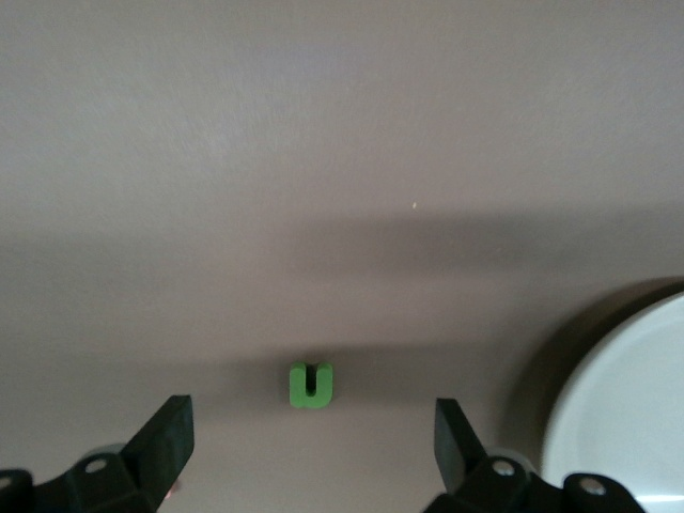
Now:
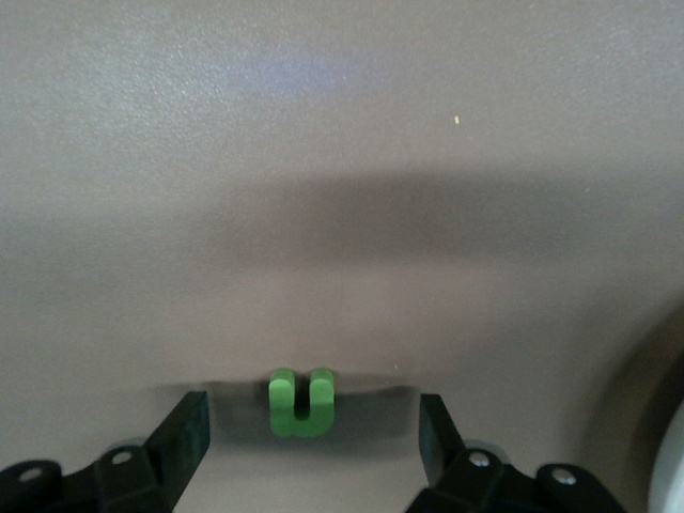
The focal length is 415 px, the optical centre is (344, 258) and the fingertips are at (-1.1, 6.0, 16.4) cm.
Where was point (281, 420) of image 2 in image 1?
[296, 395]
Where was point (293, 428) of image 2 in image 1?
[304, 401]
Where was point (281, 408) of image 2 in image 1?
[297, 387]
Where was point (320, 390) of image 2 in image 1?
[323, 377]
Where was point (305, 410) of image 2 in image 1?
[313, 390]
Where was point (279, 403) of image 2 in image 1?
[295, 383]
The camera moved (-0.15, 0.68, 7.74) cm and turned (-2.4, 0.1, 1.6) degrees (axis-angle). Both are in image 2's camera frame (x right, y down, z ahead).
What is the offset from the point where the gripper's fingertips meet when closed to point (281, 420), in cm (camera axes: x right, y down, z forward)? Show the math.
Match in image 1: (296, 395)
Lens distortion: small
Without the rotation = (296, 395) rotated by (2.4, -0.1, -1.6) degrees = (299, 377)
Shift in y = 377 - 420 = -43 px
Pixels from centre = 377 - 258 = 119 px
Depth = (focal length * move down - pixels from centre * move ahead) / shift = (415 * 0.68 - 119 * 7.74) / (-43) = (282.2 - 921.06) / (-43) = -638.86 / (-43) = 14.9 cm
Right of the camera = (x - centre x) * depth / focal length = (281 - 344) * 14.9 / 415 = -2.3 cm
Down from the camera = (y - centre y) * depth / focal length = (420 - 258) * 14.9 / 415 = 5.8 cm
Offset = (right, down, depth) - fingertips = (-2.3, 5.8, 14.9) - (-1.1, 6.0, 16.4) = (-1.2, -0.2, -1.5) cm
Between the fingers? yes
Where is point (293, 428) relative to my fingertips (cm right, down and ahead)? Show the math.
Match in image 1: (304, 401)
Lens distortion: small
Without the rotation = (304, 401) rotated by (2.4, -0.1, -1.6) degrees = (308, 383)
Shift in y = 383 - 428 = -45 px
Pixels from centre = 383 - 258 = 125 px
Depth = (focal length * move down - pixels from centre * move ahead) / shift = (415 * 0.68 - 125 * 7.74) / (-45) = (282.2 - 967.5) / (-45) = -685.3 / (-45) = 15.2 cm
Right of the camera = (x - centre x) * depth / focal length = (293 - 344) * 15.2 / 415 = -1.9 cm
Down from the camera = (y - centre y) * depth / focal length = (428 - 258) * 15.2 / 415 = 6.2 cm
Offset = (right, down, depth) - fingertips = (-1.9, 6.2, 15.2) - (-1.1, 6.0, 16.4) = (-0.8, 0.2, -1.2) cm
Between the fingers? yes
